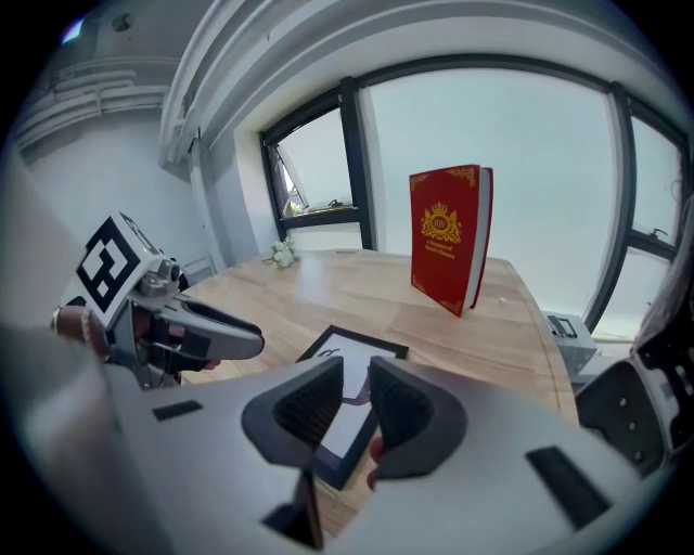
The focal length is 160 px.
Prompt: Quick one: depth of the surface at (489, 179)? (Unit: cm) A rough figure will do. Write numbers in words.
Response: Nineteen centimetres

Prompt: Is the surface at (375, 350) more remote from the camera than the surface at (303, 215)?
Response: No

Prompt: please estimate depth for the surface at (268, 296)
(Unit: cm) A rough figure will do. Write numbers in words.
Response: Forty-eight centimetres

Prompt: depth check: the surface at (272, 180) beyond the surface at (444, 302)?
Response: Yes

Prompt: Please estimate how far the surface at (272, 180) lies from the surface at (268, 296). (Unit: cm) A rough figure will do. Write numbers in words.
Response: One hundred thirty centimetres

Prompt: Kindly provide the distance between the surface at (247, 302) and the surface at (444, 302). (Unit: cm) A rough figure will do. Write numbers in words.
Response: Fifty-four centimetres

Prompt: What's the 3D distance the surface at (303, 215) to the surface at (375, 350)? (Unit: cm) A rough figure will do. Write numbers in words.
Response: One hundred twenty-eight centimetres

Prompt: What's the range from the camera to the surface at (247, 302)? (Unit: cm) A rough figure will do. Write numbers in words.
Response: Forty-six centimetres

